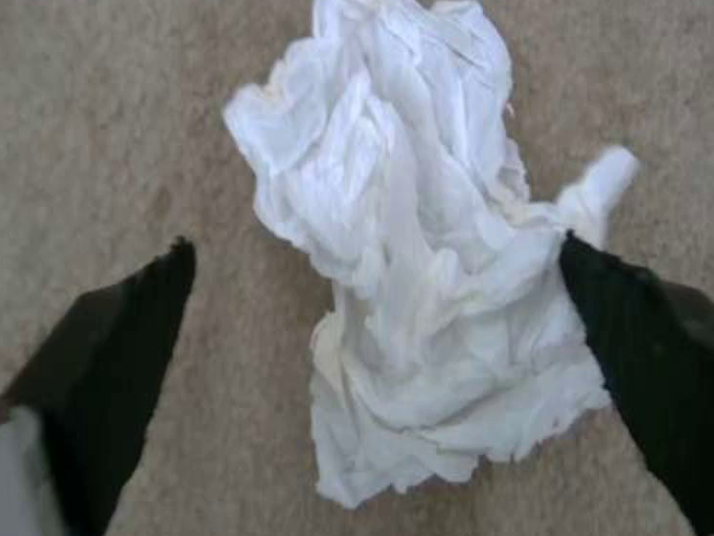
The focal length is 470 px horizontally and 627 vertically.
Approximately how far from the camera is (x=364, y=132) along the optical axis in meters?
0.116

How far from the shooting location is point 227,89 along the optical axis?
143mm

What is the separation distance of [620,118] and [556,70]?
0.023 m

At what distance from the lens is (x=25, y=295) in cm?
13.1

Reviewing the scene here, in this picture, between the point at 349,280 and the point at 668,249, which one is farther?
the point at 668,249

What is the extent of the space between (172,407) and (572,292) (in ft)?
0.346

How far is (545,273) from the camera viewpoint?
11.5 centimetres

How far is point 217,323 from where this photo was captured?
0.433ft

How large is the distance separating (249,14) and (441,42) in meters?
0.061

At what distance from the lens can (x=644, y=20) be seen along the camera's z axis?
0.508ft

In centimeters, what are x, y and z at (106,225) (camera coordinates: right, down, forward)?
(-7.3, -0.9, 13.5)

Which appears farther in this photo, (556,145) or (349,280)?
(556,145)

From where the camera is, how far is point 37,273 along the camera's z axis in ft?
0.432

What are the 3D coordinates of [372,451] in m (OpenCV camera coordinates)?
(0.004, 0.033, 0.114)

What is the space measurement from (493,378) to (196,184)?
9.2 centimetres

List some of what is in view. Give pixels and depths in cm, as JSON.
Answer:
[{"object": "crumpled white tissue", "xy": [422, 251], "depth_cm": 11.4}]

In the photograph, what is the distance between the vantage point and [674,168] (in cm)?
14.7

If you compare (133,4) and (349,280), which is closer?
(349,280)
